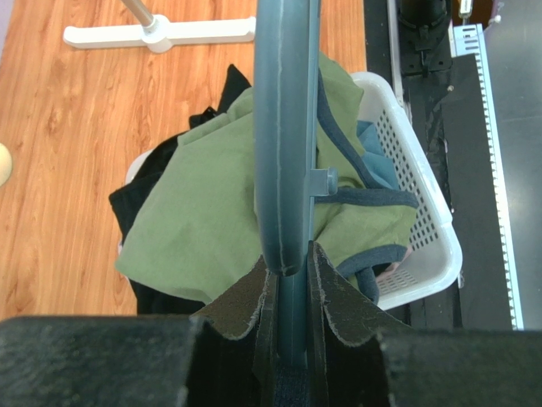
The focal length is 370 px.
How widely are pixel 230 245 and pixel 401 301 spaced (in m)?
0.18

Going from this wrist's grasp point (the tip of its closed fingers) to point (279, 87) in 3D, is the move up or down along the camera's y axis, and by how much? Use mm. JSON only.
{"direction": "up", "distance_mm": 44}

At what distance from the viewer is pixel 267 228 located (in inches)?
3.56

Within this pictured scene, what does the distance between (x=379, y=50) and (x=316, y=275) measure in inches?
21.14

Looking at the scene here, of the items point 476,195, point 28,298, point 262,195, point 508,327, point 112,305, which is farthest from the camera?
point 28,298

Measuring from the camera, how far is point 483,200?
1.480ft

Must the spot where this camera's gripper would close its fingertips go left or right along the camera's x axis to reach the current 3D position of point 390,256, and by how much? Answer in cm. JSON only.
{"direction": "right", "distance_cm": 10.1}

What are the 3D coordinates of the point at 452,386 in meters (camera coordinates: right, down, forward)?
(0.015, 0.015, 0.029)

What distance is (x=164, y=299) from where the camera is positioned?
15.19 inches

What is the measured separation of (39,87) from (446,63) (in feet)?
2.34

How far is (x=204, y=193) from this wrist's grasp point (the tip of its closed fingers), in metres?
0.19

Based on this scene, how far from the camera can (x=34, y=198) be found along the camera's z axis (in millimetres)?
649

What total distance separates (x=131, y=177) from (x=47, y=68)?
0.42m

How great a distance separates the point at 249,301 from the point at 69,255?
605 mm

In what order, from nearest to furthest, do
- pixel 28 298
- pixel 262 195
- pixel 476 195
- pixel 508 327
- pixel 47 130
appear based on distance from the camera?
pixel 262 195, pixel 508 327, pixel 476 195, pixel 28 298, pixel 47 130

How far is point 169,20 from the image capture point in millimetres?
673

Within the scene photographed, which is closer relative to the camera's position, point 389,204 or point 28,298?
point 389,204

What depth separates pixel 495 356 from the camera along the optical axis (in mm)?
30

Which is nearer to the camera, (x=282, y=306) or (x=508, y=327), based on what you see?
(x=282, y=306)

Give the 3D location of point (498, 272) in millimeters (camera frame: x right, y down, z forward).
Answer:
(278, 84, 425)

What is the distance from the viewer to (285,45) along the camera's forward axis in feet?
0.24

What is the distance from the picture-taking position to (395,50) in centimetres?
53.7

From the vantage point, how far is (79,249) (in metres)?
0.60

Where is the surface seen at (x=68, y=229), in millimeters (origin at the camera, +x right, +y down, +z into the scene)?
(-327, 43, 615)

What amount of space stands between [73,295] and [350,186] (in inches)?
18.60

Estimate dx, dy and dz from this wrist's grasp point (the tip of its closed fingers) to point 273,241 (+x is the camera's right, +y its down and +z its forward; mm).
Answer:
(-9, -11, -57)

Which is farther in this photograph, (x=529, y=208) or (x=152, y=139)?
(x=152, y=139)
